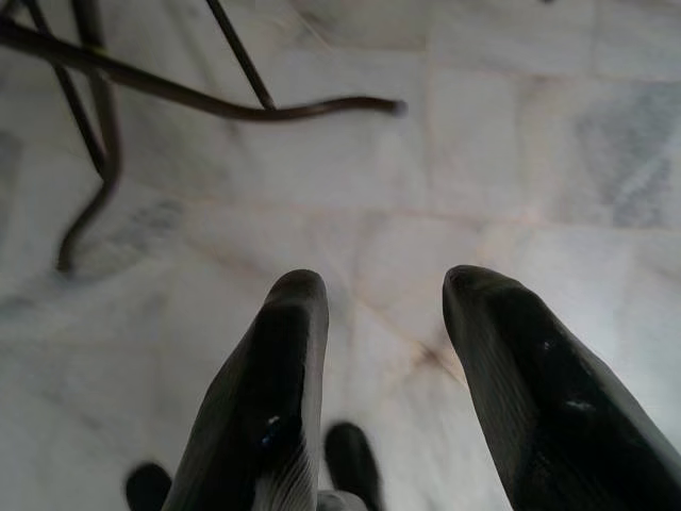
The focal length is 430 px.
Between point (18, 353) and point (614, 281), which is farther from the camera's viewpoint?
point (18, 353)

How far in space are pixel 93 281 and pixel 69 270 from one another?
0.053m

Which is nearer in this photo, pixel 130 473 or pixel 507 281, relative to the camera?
pixel 507 281

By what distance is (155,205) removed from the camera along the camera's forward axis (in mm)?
807

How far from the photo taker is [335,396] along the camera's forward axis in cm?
65.4

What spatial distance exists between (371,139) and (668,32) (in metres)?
0.570

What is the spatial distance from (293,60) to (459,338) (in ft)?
2.764

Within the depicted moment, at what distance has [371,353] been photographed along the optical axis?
0.661m

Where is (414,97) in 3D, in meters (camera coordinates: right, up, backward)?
(0.137, 0.281, -0.785)

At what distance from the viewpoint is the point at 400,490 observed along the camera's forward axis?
2.006 feet

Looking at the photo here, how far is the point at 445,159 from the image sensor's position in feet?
2.414

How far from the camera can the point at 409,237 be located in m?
0.695

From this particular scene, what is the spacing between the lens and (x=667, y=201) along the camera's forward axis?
66.6 cm

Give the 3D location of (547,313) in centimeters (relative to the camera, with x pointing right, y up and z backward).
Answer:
(3.4, -1.1, -7.0)

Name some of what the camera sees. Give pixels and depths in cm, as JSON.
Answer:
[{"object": "thin black metal table legs", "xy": [259, 112], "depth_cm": 63.3}]

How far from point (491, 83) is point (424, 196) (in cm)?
26.4

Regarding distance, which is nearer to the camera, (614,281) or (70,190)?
(614,281)

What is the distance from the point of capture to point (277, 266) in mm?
729
